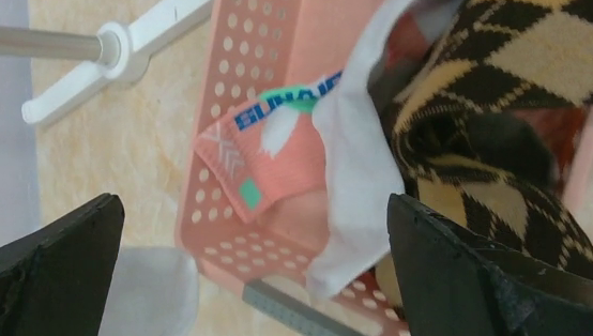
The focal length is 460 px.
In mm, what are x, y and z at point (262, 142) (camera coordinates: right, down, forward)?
(-24, -18, 319)

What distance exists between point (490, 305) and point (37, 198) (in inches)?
23.74

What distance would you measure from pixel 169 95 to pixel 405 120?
0.967 feet

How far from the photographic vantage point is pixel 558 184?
197 mm

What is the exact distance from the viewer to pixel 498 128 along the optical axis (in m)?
0.21

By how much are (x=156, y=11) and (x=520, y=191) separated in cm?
33.8

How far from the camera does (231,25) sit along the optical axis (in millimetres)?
294

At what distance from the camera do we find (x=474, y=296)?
0.314 feet

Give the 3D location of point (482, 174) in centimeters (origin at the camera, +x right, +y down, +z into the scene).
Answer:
(7.3, 0.3, 19.2)

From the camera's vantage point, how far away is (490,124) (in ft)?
0.70

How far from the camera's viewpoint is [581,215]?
0.26 meters

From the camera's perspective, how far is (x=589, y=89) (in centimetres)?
16.5

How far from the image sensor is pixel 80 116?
1.662ft

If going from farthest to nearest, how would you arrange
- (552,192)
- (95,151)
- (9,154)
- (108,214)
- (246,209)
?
(9,154) → (95,151) → (246,209) → (552,192) → (108,214)

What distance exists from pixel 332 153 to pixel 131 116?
26.0cm

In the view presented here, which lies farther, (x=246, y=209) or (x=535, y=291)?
(x=246, y=209)

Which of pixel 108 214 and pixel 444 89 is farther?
pixel 444 89

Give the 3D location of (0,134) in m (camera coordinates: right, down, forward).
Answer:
(-0.370, -0.042, 0.542)

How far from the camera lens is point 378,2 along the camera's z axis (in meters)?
0.31

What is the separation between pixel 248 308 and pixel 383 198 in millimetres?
183

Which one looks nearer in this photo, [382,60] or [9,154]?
[382,60]

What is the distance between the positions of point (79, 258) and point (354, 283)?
216 millimetres

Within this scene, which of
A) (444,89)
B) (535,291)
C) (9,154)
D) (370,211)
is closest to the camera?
(535,291)
